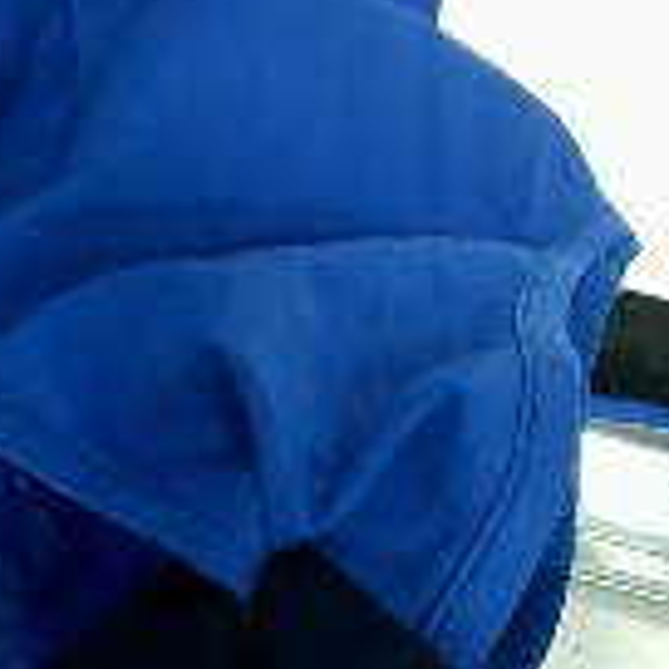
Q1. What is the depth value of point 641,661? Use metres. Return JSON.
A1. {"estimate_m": 0.39}

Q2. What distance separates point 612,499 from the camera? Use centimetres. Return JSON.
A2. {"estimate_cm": 37}

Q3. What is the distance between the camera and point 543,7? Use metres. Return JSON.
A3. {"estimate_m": 0.31}

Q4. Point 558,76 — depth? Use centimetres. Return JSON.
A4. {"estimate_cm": 31}

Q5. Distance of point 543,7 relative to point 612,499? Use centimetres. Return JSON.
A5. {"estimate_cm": 16}

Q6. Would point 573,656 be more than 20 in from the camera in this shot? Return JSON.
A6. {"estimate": false}

